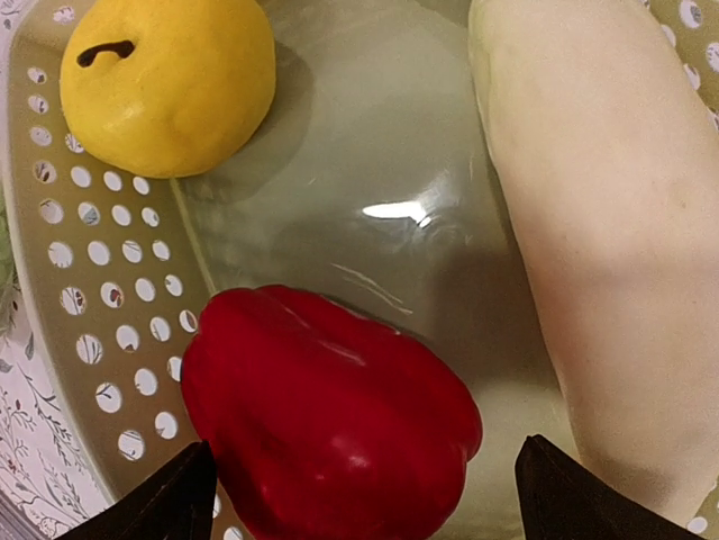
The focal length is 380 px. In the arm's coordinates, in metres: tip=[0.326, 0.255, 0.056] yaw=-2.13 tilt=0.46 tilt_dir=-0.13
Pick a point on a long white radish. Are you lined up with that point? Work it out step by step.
Long white radish: at (607, 226)
Spot straight below the gripper: (366, 464)
Offset right in the image ≈ 0.058 m
Offset up in the image ≈ 0.061 m
Image right, in the arm's axes = (cos(yaw), sin(yaw)) = (cos(-2.13), sin(-2.13)) = (-0.531, -0.848)
Image up, in the arm's axes = (-sin(yaw), cos(yaw)) = (0.848, -0.531)
Move = offset right × image right + offset up × image up = 0.058 × (-0.531, -0.848) + 0.061 × (0.848, -0.531) = (0.021, -0.082) m
New position = tip + move = (0.326, 0.255) + (0.021, -0.082) = (0.347, 0.173) m
Distance to move = √(0.021² + (-0.082)²) = 0.085 m
Lined up (within 0.02 m)? 0.085 ≥ 0.02, so no
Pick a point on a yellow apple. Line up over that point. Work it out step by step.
Yellow apple: at (169, 84)
Spot straight below the gripper: (366, 464)
Offset right in the image ≈ -0.048 m
Offset up in the image ≈ 0.102 m
Image right, in the arm's axes = (cos(yaw), sin(yaw)) = (cos(-2.13), sin(-2.13)) = (-0.531, -0.848)
Image up, in the arm's axes = (-sin(yaw), cos(yaw)) = (0.848, -0.531)
Move = offset right × image right + offset up × image up = -0.048 × (-0.531, -0.848) + 0.102 × (0.848, -0.531) = (0.112, -0.013) m
New position = tip + move = (0.326, 0.255) + (0.112, -0.013) = (0.438, 0.242) m
Distance to move = √(0.112² + (-0.013)²) = 0.113 m
Lined up already (within 0.02 m)? 0.113 ≥ 0.02, so no
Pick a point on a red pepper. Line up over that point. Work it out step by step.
Red pepper: at (325, 416)
Spot straight below the gripper: (366, 464)
Offset right in the image ≈ -0.004 m
Offset up in the image ≈ 0.022 m
Image right, in the arm's axes = (cos(yaw), sin(yaw)) = (cos(-2.13), sin(-2.13)) = (-0.531, -0.848)
Image up, in the arm's axes = (-sin(yaw), cos(yaw)) = (0.848, -0.531)
Move = offset right × image right + offset up × image up = -0.004 × (-0.531, -0.848) + 0.022 × (0.848, -0.531) = (0.021, -0.008) m
New position = tip + move = (0.326, 0.255) + (0.021, -0.008) = (0.347, 0.247) m
Distance to move = √(0.021² + (-0.008)²) = 0.022 m
Lined up already (within 0.02 m)? 0.022 ≥ 0.02, so no
